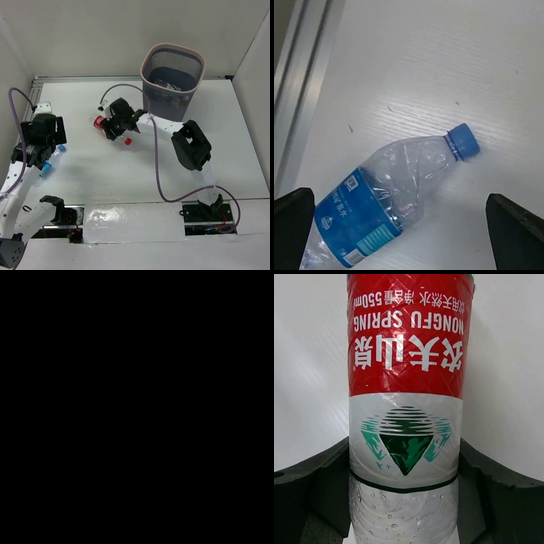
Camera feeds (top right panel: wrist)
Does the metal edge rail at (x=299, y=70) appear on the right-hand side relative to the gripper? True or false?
False.
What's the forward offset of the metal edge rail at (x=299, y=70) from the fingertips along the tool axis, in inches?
9 inches.
